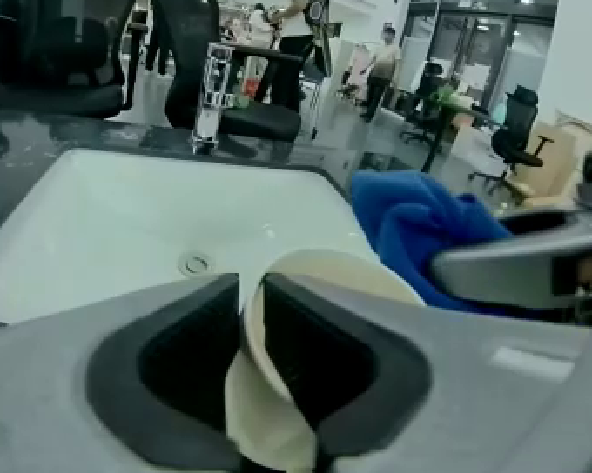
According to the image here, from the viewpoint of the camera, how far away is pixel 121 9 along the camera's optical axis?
737 millimetres

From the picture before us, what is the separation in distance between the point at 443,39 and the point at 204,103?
19.927 ft

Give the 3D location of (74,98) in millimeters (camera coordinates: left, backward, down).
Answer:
(814, -658, -452)

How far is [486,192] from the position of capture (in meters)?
2.685

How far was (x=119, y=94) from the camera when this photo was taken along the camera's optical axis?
30.93 inches

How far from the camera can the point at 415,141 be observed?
378.7 centimetres

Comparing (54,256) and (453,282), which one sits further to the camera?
(54,256)

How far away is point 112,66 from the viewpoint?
860 millimetres

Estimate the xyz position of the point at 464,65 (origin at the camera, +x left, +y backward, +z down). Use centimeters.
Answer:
(-334.5, -391.2, -292.6)

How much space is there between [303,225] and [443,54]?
19.608 ft

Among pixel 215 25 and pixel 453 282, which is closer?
pixel 453 282

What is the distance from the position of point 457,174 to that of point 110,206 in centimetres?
345.9

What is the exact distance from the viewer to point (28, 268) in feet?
0.517

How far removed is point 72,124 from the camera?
1.063 feet

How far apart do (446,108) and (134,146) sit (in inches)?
73.76

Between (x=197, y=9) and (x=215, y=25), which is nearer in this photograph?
(x=197, y=9)

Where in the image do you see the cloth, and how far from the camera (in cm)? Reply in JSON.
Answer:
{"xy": [420, 223], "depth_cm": 15.5}

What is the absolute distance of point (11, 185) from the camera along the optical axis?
0.193 metres
